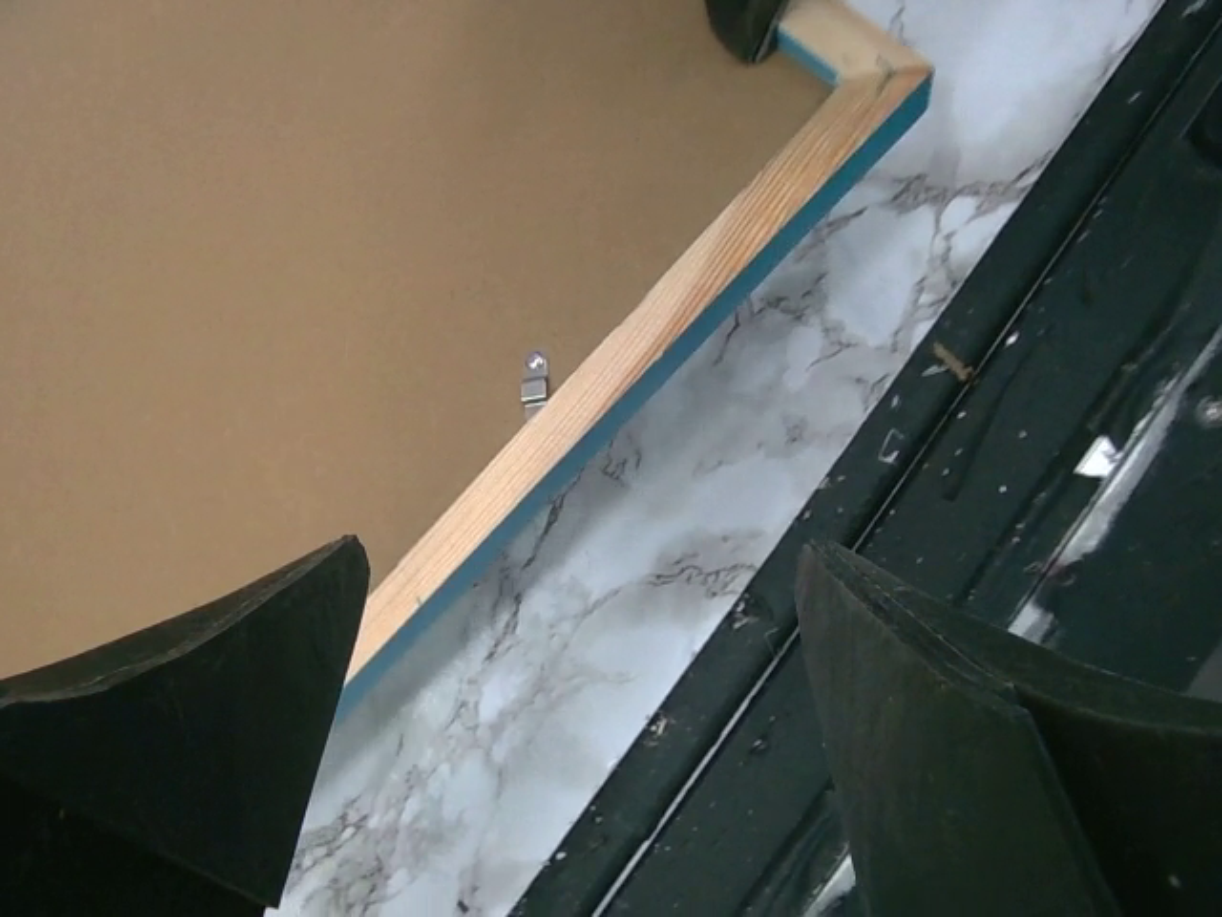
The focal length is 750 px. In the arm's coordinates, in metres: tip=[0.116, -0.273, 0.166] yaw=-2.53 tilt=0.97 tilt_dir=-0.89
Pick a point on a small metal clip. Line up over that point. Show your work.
Small metal clip: at (537, 363)
Going straight down, the gripper lands at: (641, 549)
Offset right in the picture ~ -0.022 m
Offset up in the picture ~ 0.054 m
Picture right, in the arm's axes = (cos(yaw), sin(yaw)) = (cos(-2.53), sin(-2.53)) = (-0.819, -0.574)
Picture up, in the arm's axes = (-sin(yaw), cos(yaw)) = (0.574, -0.819)
Move = offset right * picture right + offset up * picture up = -0.022 * (-0.819, -0.574) + 0.054 * (0.574, -0.819) = (0.049, -0.032) m
New position = tip + move = (0.116, -0.273) + (0.049, -0.032) = (0.165, -0.305) m
Length of the move = sqrt(0.049**2 + (-0.032)**2) = 0.059 m
Lined up to begin with (within 0.02 m)? 0.059 >= 0.02, so no
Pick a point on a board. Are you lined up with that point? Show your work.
Board: at (298, 228)
Going straight down, the gripper lands at: (641, 549)
Offset right in the picture ~ -0.110 m
Offset up in the picture ~ 0.109 m
Picture right, in the arm's axes = (cos(yaw), sin(yaw)) = (cos(-2.53), sin(-2.53)) = (-0.819, -0.574)
Picture up, in the arm's axes = (-sin(yaw), cos(yaw)) = (0.574, -0.819)
Move = offset right * picture right + offset up * picture up = -0.110 * (-0.819, -0.574) + 0.109 * (0.574, -0.819) = (0.153, -0.026) m
New position = tip + move = (0.116, -0.273) + (0.153, -0.026) = (0.269, -0.299) m
Length of the move = sqrt(0.153**2 + (-0.026)**2) = 0.155 m
Lined up (within 0.02 m)? 0.155 >= 0.02, so no
